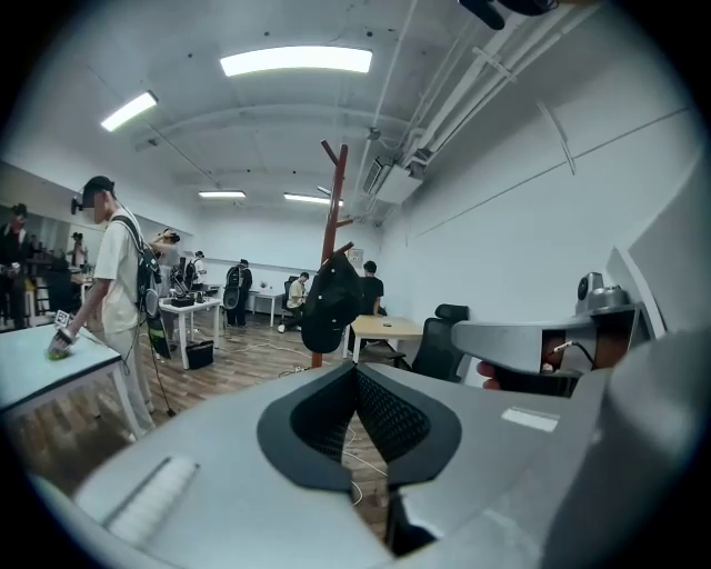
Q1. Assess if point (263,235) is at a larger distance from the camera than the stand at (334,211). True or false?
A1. True

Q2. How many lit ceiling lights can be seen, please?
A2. Four lights

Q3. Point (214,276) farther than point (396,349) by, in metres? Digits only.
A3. 1.07

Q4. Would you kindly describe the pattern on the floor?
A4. The floor has a wood-grain pattern of long brownish planks in varying shades.

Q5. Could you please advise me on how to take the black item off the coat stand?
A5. Please steady the stand and lift the item up and clear of its peg, rather than pulling it sideways.

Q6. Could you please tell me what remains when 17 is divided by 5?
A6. The remainder is 2, since 5 times 3 is 15.

